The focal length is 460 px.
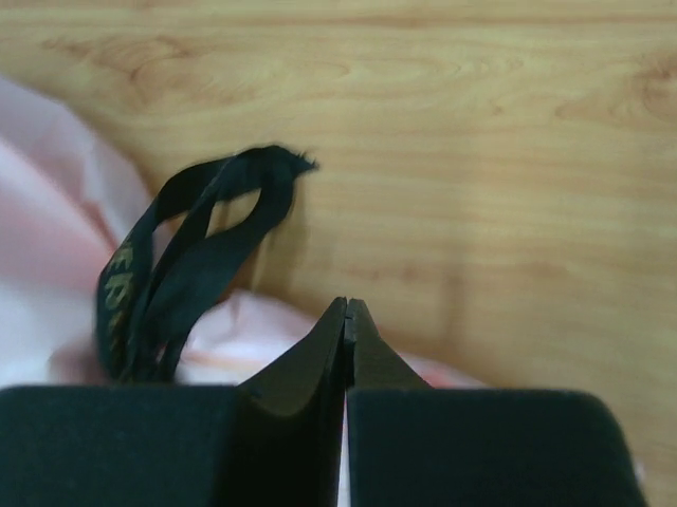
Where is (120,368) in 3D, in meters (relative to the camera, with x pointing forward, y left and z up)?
(0.203, 0.094, -0.050)

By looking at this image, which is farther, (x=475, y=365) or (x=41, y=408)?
(x=475, y=365)

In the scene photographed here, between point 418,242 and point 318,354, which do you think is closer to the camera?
point 318,354

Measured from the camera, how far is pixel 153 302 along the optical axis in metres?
0.207

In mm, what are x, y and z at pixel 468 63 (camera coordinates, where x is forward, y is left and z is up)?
(236, -69, 101)

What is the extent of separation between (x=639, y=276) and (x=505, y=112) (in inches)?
3.98

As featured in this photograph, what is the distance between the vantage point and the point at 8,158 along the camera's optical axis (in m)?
0.221

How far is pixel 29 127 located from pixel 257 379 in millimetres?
239

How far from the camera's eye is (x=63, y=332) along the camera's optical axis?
202mm

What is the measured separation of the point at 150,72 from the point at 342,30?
129 millimetres

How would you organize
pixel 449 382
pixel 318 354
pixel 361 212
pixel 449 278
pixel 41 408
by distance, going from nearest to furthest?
pixel 41 408 → pixel 318 354 → pixel 449 382 → pixel 449 278 → pixel 361 212

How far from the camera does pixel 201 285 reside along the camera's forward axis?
215 millimetres

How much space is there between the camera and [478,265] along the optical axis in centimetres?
21.5

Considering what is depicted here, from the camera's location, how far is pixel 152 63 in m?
0.301

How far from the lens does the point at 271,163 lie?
0.254 m

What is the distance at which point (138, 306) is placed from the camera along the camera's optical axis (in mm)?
206

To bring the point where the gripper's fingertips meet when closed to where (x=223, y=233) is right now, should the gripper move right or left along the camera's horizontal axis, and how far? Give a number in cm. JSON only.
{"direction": "left", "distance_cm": 6.1}

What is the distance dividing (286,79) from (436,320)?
0.163m

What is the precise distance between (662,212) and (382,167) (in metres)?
0.134

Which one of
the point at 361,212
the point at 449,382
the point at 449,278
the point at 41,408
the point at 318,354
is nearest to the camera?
the point at 41,408

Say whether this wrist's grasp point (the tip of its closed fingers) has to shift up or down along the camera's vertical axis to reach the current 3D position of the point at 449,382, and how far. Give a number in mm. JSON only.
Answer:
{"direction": "down", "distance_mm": 39}

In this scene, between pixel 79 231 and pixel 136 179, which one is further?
pixel 136 179

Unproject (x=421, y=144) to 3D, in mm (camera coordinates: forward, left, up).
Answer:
(236, -44, 57)

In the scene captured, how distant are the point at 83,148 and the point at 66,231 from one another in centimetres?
5.2

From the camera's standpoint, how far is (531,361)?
0.201 m

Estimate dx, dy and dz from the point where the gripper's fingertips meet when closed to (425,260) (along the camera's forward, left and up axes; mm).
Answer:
(75, -40, 15)

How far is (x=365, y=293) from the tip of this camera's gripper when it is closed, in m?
0.082
